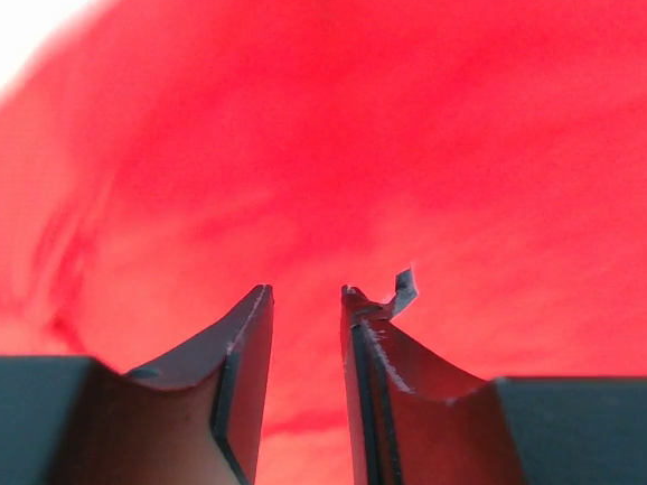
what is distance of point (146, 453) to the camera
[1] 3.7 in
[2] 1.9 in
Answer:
2
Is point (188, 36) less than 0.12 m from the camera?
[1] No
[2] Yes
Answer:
1
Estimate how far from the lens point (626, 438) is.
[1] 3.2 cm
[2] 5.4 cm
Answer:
1
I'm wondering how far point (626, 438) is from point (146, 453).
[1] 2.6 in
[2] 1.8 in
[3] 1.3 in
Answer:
2
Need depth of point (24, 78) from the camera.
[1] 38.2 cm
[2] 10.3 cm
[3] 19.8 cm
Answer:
3
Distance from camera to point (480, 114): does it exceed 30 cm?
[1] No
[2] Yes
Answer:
1
